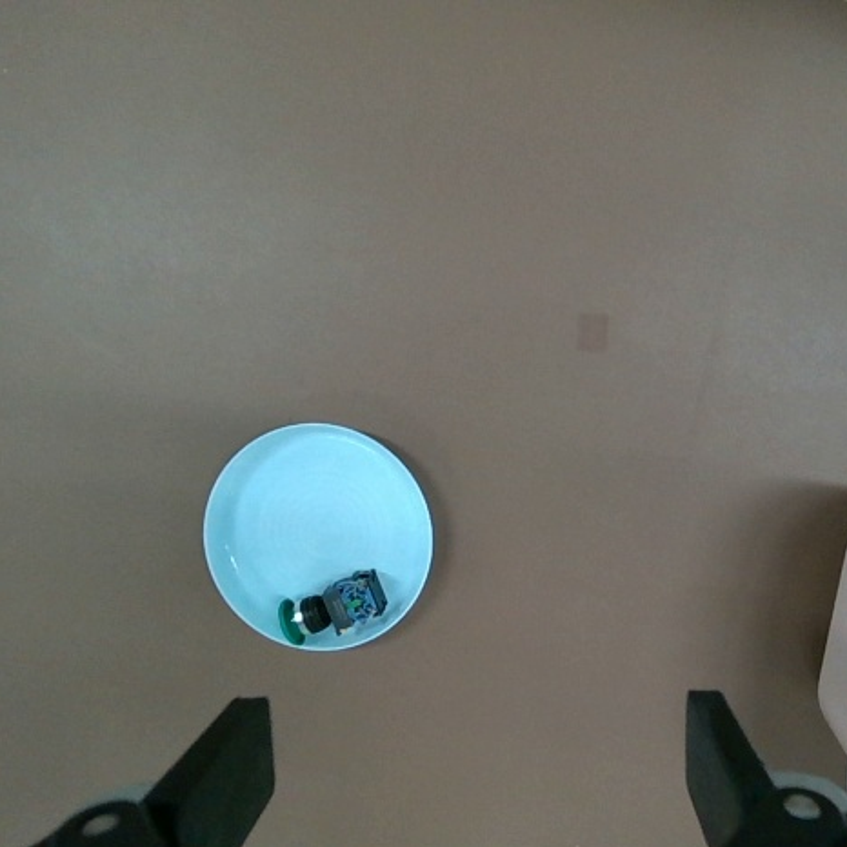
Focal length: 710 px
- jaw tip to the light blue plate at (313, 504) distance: 44.3 cm
